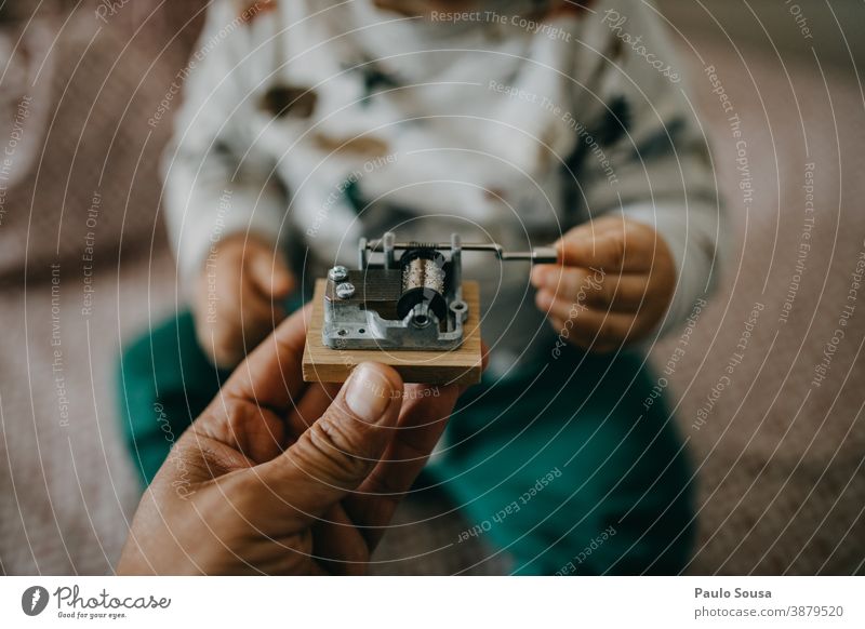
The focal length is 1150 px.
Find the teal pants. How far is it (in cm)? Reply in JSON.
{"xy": [496, 456], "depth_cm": 49.0}
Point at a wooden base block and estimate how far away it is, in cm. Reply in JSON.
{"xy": [398, 360], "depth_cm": 39.6}
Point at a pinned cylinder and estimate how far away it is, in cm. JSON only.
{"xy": [423, 282], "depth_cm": 39.4}
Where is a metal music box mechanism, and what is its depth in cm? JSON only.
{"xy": [406, 295], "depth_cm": 39.3}
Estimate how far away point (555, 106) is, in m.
0.484
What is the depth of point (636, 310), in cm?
47.6
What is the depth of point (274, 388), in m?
0.446
